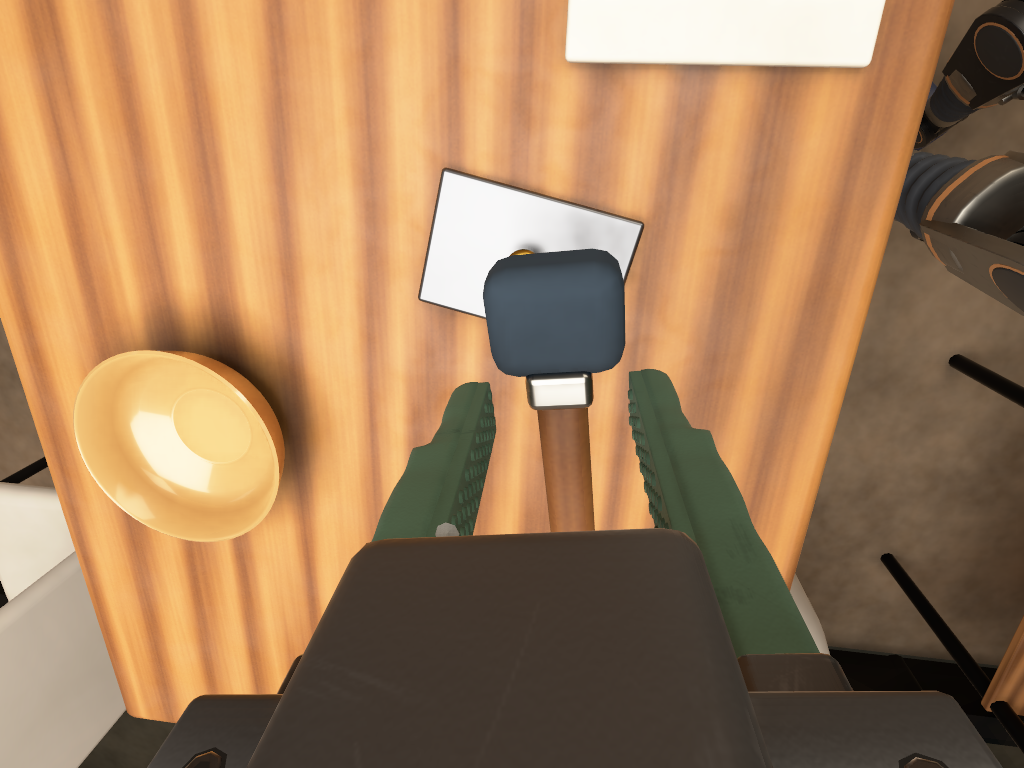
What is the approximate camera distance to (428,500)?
0.366 feet

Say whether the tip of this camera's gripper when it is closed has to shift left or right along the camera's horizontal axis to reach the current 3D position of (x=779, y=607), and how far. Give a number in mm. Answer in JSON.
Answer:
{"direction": "right", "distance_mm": 23}

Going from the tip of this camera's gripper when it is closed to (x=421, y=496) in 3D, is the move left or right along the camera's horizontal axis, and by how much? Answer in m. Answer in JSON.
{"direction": "left", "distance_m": 0.033}

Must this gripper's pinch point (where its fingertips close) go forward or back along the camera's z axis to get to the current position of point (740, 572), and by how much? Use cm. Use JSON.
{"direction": "back", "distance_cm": 8.3}

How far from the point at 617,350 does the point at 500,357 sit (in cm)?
3.4

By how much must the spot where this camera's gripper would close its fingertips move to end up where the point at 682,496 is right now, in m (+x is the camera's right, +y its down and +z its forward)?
(0.017, 0.016, -0.064)

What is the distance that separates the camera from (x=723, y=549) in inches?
3.53

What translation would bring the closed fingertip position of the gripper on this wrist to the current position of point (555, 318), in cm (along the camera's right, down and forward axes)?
(-0.3, -2.3, -1.5)

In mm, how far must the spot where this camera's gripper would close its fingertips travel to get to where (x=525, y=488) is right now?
264

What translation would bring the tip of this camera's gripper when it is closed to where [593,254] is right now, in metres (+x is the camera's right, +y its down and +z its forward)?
(0.008, -0.041, -0.012)

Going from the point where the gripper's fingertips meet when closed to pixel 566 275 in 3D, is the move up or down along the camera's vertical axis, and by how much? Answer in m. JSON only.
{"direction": "up", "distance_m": 0.034}

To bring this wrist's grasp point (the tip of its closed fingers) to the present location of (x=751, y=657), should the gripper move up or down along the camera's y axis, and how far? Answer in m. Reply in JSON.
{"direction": "down", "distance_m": 0.029}

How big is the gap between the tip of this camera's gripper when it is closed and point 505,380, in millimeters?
224

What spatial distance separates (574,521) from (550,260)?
0.090 m

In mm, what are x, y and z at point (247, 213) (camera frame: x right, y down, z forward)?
(-174, -112, 369)

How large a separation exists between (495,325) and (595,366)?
0.031 metres

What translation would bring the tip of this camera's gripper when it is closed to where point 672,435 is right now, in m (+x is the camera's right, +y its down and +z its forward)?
(0.021, 0.006, -0.044)

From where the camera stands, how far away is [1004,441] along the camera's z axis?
1.437m

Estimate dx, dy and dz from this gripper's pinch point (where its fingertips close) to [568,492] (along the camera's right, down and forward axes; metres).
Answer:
(0.004, 0.031, 0.018)

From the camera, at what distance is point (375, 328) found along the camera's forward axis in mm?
388
